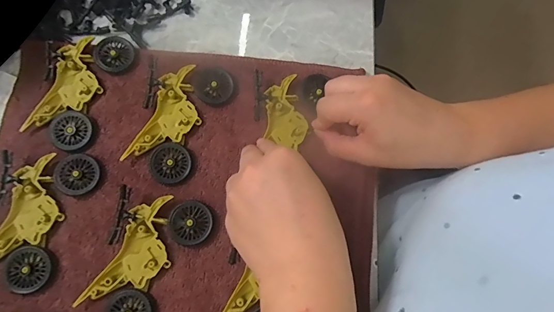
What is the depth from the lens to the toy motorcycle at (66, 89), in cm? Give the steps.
Edge pixels: (94, 37), (20, 132)
Real size parallel to the image plane ≈ 11.5 cm
Apparent size = √((94 - 20)² + (132 - 37)²) = 120 px
Focal length ≈ 350 px
Depth = focal length · real size / apparent size = 350 · 11.5 / 120 = 33.5 cm
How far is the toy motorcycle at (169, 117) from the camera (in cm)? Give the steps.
Edge pixels: (219, 67), (157, 181)
Real size parallel to the image plane ≈ 11.9 cm
Apparent size = √((219 - 157)² + (181 - 67)²) = 130 px
Depth = focal length · real size / apparent size = 350 · 11.9 / 130 = 32.0 cm
